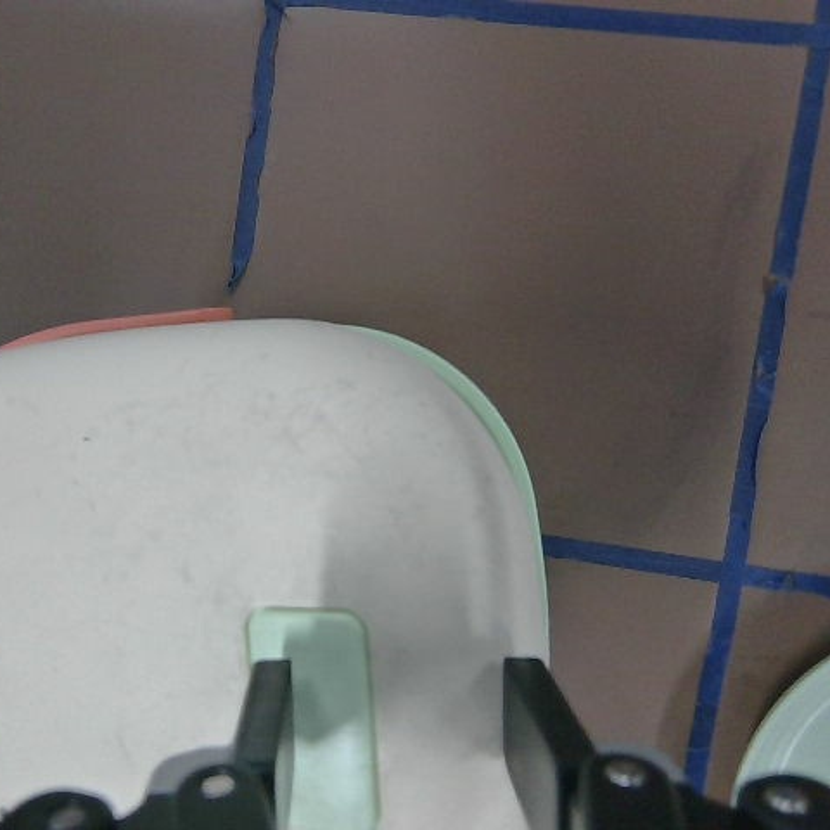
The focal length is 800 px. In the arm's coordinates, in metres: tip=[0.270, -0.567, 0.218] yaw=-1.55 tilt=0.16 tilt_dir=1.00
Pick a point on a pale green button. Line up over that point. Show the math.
Pale green button: pixel (310, 666)
Spot straight below the gripper: (399, 706)
Offset right in the image ≈ -0.018 m
Offset up in the image ≈ 0.007 m
Image right, in the arm's axes = (cos(yaw), sin(yaw)) = (cos(-1.55), sin(-1.55)) = (0.021, -1.000)
Image up, in the arm's axes = (-sin(yaw), cos(yaw)) = (1.000, 0.021)
Move = offset right × image right + offset up × image up = -0.018 × (0.021, -1.000) + 0.007 × (1.000, 0.021) = (0.007, 0.018) m
Target = tip + move = (0.270, -0.567) + (0.007, 0.018) = (0.277, -0.549) m
Distance to move = √(0.007² + 0.018²) = 0.019 m
Lined up before the move (within 0.02 m)? 0.019 < 0.02, so yes
